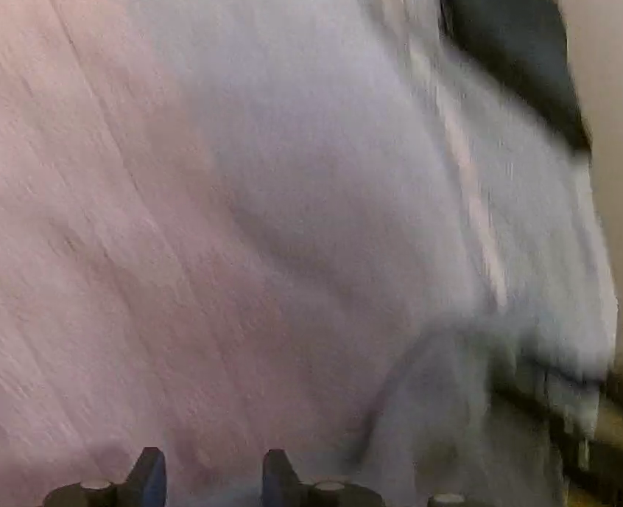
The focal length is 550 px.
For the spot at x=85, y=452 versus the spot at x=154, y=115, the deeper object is the spot at x=154, y=115.
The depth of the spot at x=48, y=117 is 7.1 inches.
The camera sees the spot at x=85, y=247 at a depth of 7.0 inches.
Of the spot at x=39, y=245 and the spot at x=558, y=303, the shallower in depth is the spot at x=39, y=245.
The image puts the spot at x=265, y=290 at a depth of 9.1 inches.
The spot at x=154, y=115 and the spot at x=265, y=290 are 3.4 inches apart.
